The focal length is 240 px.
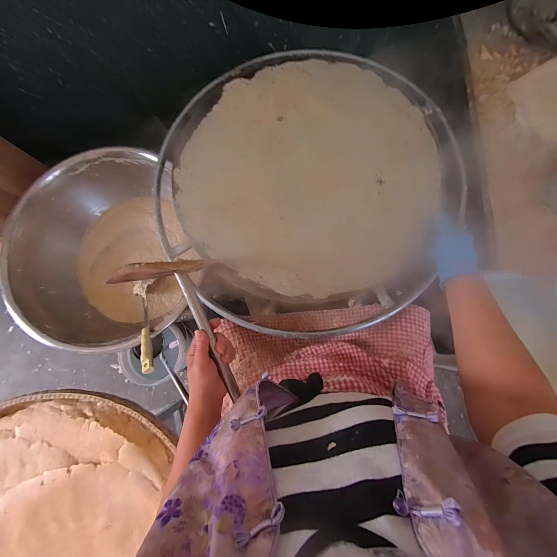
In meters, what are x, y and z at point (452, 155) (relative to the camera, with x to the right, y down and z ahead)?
(0.410, -0.290, 0.571)

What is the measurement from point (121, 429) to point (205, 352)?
1.507ft

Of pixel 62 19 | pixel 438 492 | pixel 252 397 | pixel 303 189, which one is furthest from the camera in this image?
pixel 62 19

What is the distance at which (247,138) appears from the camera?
1.767 feet

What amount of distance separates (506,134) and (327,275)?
1.717ft

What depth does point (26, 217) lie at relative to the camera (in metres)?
0.73

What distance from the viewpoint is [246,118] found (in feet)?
1.81

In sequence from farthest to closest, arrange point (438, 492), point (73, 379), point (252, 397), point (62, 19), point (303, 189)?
1. point (73, 379)
2. point (62, 19)
3. point (303, 189)
4. point (252, 397)
5. point (438, 492)

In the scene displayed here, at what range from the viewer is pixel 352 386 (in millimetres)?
402

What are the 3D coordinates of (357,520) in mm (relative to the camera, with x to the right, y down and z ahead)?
(57, 175, 176)

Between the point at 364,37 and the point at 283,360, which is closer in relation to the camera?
the point at 283,360

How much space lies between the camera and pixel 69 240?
826 millimetres

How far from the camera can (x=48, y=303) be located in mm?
748

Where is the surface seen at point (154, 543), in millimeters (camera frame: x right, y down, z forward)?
(-104, 221, 203)

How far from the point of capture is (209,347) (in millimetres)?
387

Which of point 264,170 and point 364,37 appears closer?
point 264,170

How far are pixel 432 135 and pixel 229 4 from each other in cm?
69.0

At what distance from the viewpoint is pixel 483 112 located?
56.1 centimetres

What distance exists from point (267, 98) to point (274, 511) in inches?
27.81

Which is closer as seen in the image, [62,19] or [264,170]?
[264,170]

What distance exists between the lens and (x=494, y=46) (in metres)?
0.61

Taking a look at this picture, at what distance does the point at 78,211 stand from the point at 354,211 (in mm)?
895

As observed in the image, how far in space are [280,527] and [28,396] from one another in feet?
2.57
